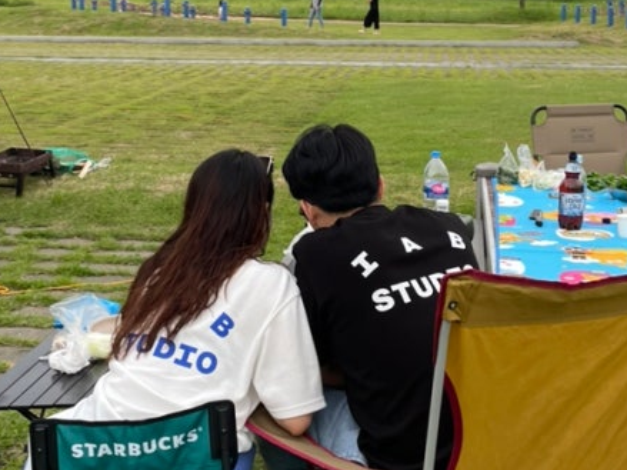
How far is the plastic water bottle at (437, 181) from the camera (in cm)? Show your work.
Edges: (436, 150), (436, 210)
Physical span ~ 31.2 cm
Apparent span = 210 - 150 = 60 px
Focal length ~ 890 px
Depth = focal length * physical span / apparent span = 890 * 31.2 / 60 = 462.8 cm
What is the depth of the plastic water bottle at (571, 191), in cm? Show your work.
Edges: (571, 151), (571, 230)
Physical span ~ 38.0 cm
Apparent span = 230 - 151 = 79 px
Depth = focal length * physical span / apparent span = 890 * 38.0 / 79 = 428.1 cm
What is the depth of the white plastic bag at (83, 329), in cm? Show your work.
Edges: (80, 294), (80, 371)
Physical span ~ 26.4 cm
Apparent span = 371 - 294 = 77 px
Depth = focal length * physical span / apparent span = 890 * 26.4 / 77 = 305.1 cm
